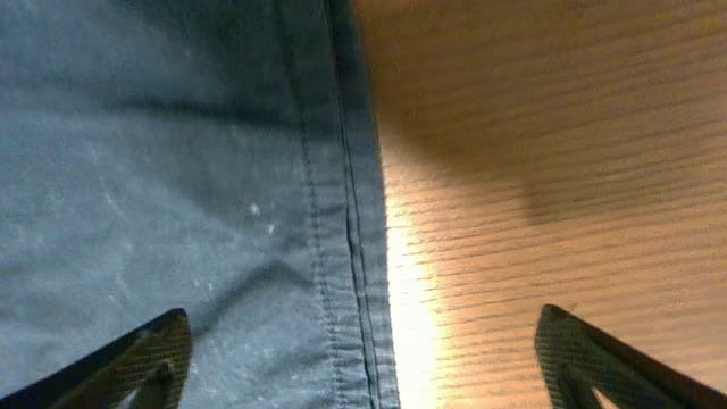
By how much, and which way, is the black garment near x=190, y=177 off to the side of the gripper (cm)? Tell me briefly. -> 5.4 cm left, more or less.
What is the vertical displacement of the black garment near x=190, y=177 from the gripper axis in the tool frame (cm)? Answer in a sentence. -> It's 3.0 cm up.
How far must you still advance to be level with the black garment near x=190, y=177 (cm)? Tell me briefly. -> Approx. 3.7 cm.
